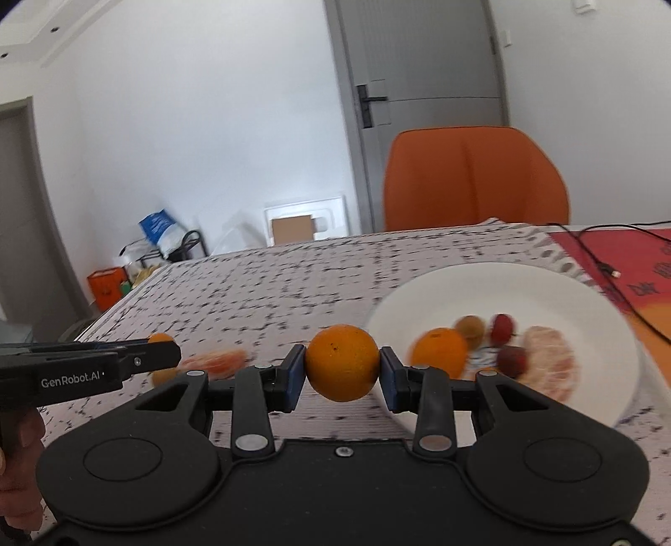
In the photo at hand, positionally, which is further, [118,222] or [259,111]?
[118,222]

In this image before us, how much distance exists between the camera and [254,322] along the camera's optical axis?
0.312 meters

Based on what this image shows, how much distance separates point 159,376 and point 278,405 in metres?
0.198

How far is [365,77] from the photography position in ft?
4.443

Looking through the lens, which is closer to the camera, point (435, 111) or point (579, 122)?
point (579, 122)

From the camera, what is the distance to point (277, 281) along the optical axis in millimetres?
393

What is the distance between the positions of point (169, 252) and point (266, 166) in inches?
30.42

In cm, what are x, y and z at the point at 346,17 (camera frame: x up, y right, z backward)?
(134.1, 1.3, -119.8)

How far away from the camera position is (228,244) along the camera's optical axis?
64.98 inches

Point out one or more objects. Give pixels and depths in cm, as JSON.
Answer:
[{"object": "brownish round fruit", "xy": [469, 326], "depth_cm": 21.6}, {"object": "plate", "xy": [545, 285], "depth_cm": 23.6}]

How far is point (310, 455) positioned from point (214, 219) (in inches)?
77.07

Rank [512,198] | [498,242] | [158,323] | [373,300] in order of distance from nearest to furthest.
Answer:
[373,300], [158,323], [498,242], [512,198]

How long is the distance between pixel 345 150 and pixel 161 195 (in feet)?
4.004

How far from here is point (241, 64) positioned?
53.48 inches

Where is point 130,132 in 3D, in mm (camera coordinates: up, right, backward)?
(956, -1405, -1543)

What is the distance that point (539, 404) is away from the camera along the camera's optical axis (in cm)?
6.6

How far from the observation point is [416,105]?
4.588 ft

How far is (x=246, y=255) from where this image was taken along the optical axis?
50.7cm
